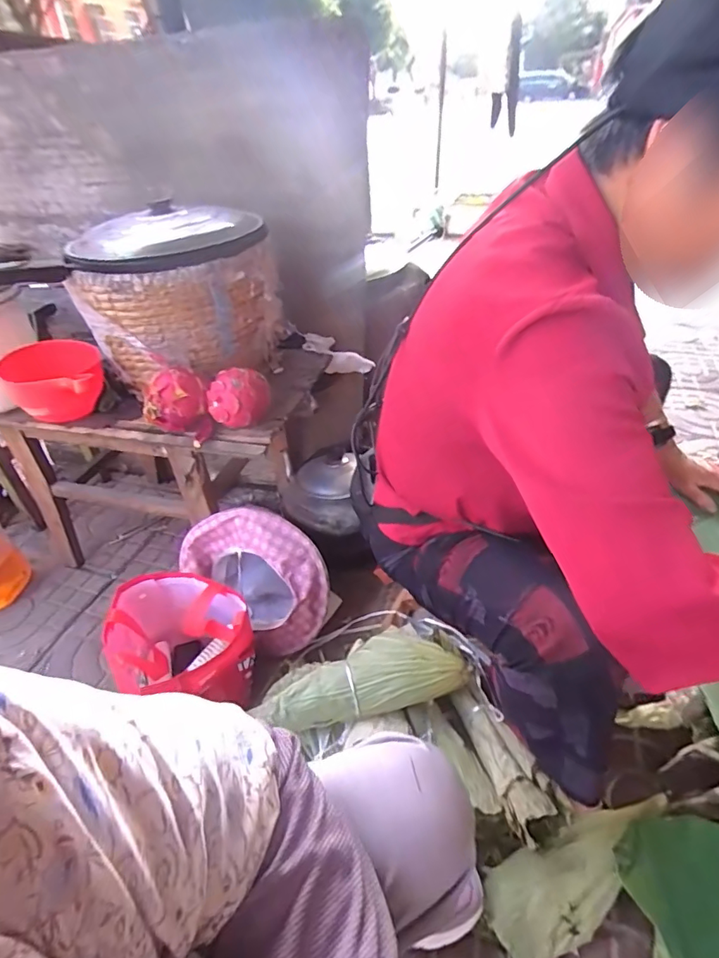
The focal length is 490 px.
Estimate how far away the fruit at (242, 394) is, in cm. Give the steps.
Endpoints: (206, 398), (271, 398)
Real size: about 10.4 cm
Size in the image = 271 - 206 = 65 px
Distance = focal length * real size / size in the image = 490 * 10.4 / 65 = 78.4 cm
